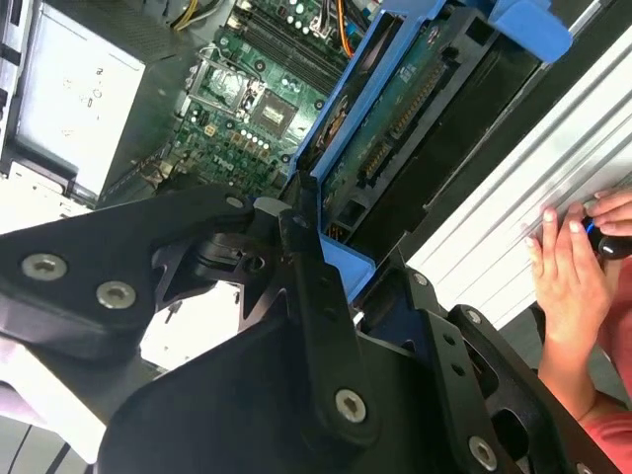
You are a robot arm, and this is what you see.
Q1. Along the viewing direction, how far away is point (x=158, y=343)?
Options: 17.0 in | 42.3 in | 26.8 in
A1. 26.8 in

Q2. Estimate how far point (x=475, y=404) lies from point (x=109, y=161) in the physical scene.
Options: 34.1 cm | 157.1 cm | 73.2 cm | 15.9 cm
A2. 34.1 cm

